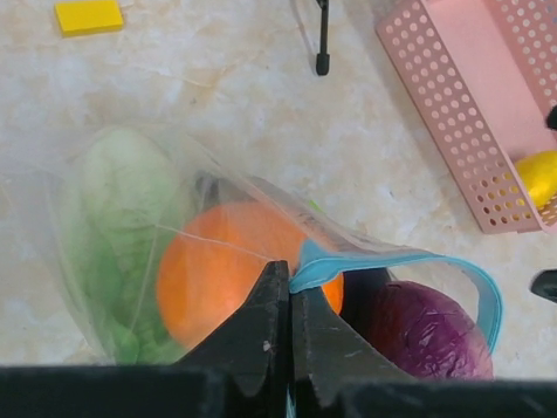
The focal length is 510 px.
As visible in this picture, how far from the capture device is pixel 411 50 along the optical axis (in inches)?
20.94

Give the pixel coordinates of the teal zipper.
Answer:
(394, 265)

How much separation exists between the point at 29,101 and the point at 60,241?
11.5 cm

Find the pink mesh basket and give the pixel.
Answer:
(515, 74)

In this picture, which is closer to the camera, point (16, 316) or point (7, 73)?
point (16, 316)

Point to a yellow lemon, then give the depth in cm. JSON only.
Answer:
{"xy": [542, 176], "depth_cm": 54.8}

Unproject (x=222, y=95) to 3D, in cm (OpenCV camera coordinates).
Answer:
(-5.2, -10.5, 47.3)

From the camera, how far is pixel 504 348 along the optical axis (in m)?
0.554

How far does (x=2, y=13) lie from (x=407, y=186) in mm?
406

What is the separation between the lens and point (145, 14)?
0.457 meters

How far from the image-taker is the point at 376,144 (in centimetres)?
53.4

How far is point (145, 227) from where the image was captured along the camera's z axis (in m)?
0.395

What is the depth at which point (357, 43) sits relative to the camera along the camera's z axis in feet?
1.807

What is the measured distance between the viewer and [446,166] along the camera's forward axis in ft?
1.868

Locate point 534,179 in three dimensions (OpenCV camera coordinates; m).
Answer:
(0.279, -0.032, 0.543)

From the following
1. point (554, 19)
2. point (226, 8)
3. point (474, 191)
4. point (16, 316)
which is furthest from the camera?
point (554, 19)

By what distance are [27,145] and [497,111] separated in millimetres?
523

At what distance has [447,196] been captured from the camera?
1.845 ft

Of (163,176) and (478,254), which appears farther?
(478,254)

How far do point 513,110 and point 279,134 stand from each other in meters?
0.332
